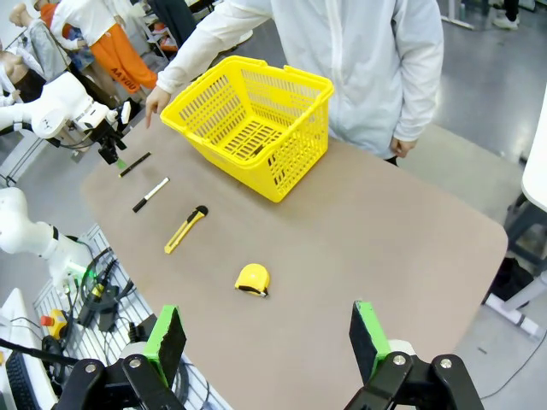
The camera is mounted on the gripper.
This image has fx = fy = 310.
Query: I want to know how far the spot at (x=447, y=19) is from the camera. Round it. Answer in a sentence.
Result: The spot at (x=447, y=19) lies at roughly 238 cm from the camera.
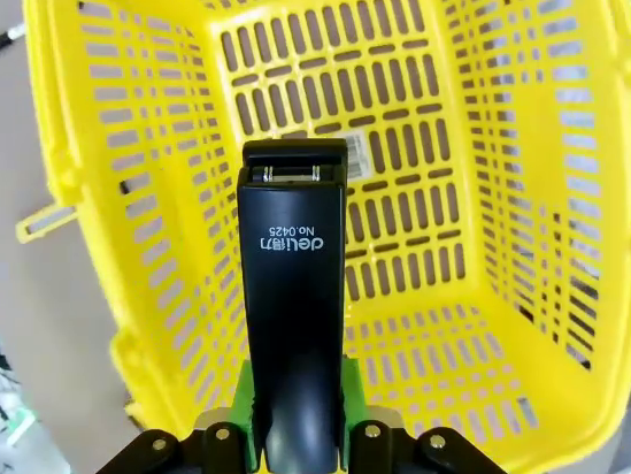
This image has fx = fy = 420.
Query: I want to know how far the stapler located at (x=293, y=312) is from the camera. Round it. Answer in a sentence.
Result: The stapler located at (x=293, y=312) lies at roughly 11 cm from the camera.
